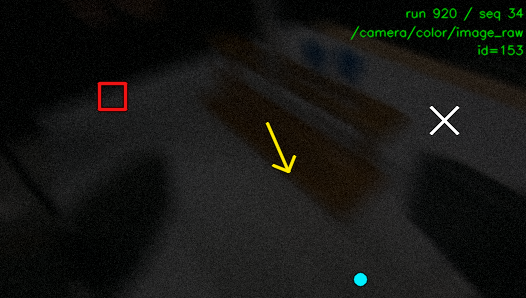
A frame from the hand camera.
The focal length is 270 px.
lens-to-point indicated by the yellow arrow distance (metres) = 0.270
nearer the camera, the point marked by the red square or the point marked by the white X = point marked by the white X
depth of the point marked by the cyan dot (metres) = 0.206
